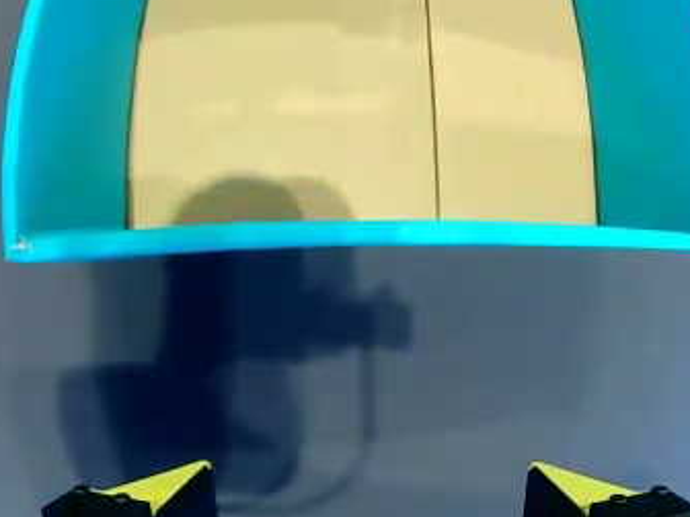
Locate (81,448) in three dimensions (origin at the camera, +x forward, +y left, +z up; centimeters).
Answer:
(27.0, 21.0, -14.0)

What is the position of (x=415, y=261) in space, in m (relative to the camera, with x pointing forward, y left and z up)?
(0.302, -0.049, -0.002)

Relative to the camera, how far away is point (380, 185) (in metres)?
0.292

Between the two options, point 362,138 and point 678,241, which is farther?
point 362,138

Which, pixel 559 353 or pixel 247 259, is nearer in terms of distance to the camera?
pixel 247 259

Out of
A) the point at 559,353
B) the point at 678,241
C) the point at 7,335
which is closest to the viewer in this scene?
the point at 678,241

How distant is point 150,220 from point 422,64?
21.8 centimetres

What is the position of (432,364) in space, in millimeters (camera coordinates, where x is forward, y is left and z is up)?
(306, -64, -77)

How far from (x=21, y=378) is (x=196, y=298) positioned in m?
0.167

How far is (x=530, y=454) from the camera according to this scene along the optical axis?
12.70 inches

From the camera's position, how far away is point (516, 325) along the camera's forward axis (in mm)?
315

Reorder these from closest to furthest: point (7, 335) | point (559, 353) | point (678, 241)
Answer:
point (678, 241), point (7, 335), point (559, 353)

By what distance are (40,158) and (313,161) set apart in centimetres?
17.6

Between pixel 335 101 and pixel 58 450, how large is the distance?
340mm

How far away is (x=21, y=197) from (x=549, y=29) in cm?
38.3

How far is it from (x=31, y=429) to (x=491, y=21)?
1.615 ft

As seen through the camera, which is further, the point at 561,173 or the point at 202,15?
the point at 561,173

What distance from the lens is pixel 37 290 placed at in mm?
263

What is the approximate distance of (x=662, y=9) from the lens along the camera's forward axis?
210 millimetres

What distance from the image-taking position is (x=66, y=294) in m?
0.267

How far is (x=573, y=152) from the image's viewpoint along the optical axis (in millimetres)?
311

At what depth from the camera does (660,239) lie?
0.564 feet

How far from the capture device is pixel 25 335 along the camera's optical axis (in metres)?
0.262
